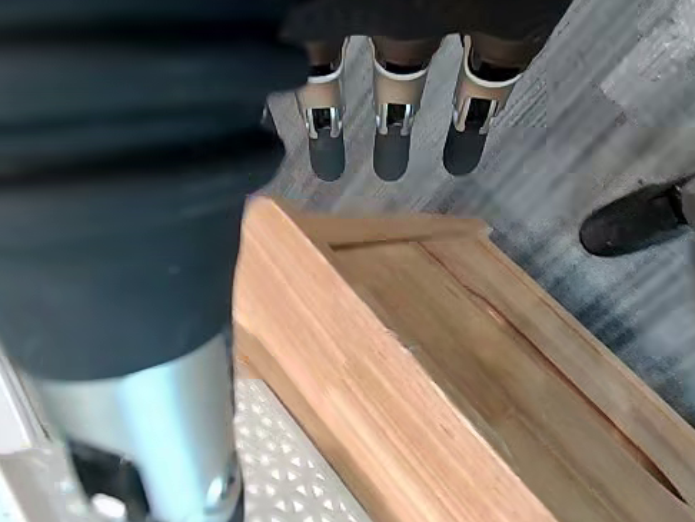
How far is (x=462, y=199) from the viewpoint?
671mm

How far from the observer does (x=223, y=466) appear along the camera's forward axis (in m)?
0.077

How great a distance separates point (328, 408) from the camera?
25.0cm

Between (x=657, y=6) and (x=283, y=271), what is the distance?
588 mm

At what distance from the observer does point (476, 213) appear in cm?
66.4

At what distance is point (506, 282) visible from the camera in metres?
0.490

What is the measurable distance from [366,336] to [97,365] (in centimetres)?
18.1

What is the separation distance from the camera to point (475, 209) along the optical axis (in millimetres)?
664

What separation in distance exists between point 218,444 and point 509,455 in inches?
7.12

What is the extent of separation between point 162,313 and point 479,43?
9.7 cm

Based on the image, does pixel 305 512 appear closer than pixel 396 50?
No

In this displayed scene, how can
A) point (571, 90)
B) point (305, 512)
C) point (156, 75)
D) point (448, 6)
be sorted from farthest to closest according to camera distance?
point (571, 90) → point (305, 512) → point (448, 6) → point (156, 75)

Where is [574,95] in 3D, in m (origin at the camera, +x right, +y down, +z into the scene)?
(0.305, -0.223, 0.576)

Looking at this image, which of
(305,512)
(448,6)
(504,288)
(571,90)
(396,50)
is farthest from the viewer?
(571,90)

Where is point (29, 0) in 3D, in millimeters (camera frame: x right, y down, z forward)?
(-29, -24, 39)

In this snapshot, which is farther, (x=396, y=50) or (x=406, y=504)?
(x=406, y=504)

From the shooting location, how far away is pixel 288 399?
0.265 m

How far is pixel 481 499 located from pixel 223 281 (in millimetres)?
199

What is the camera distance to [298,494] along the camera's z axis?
0.225 metres

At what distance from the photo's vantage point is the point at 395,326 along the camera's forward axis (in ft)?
0.795

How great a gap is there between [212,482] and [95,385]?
1.11 inches

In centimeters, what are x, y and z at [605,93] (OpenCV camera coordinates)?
(33.8, -21.9, 56.0)

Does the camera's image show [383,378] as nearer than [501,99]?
No
